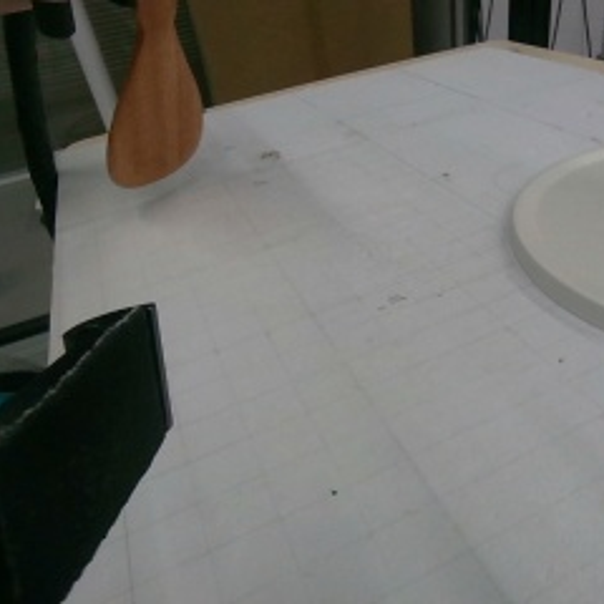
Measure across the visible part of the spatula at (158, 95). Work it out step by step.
Real size ≈ 4.8 cm
Edges: (124, 88), (200, 104)
Size in the image = sqrt((200 - 124)^2 + (104 - 88)^2) = 78 px
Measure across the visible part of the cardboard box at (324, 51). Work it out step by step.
Real size ≈ 72.3 cm
Edges: (202, 51), (411, 51)
Size in the image = 411 - 202 = 209 px
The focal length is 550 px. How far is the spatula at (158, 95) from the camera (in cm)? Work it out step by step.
Depth = focal length * real size / size in the image = 550 * 4.8 / 78 = 33.8 cm
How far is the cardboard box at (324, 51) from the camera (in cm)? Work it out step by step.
Depth = focal length * real size / size in the image = 550 * 72.3 / 209 = 190.3 cm
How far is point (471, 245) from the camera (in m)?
0.300
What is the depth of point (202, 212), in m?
0.378
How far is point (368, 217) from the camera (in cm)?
34.1
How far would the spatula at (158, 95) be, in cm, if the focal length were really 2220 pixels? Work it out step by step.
Depth = focal length * real size / size in the image = 2220 * 4.8 / 78 = 136.6 cm
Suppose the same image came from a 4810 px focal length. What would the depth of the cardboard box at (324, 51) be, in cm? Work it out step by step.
Depth = focal length * real size / size in the image = 4810 * 72.3 / 209 = 1663.9 cm
